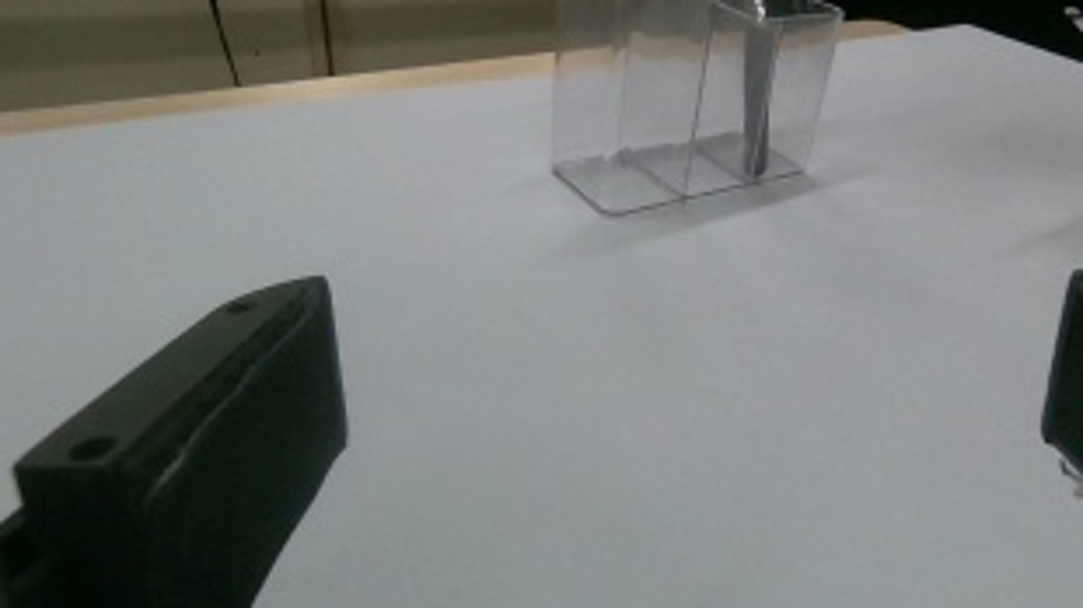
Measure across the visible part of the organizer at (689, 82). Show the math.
Real size ≈ 13.8 cm
Edges: (554, 85), (842, 15)
Apparent size = √((842 − 554)² + (85 − 15)²) = 296 px
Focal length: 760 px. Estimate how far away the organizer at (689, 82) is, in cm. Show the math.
Depth = focal length × real size ÷ apparent size = 760 × 13.8 ÷ 296 = 35.4 cm
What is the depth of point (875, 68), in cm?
57.0
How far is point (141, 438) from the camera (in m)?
0.056
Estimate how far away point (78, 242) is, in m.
0.292
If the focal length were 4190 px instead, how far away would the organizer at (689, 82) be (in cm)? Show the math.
Depth = focal length × real size ÷ apparent size = 4190 × 13.8 ÷ 296 = 195.3 cm
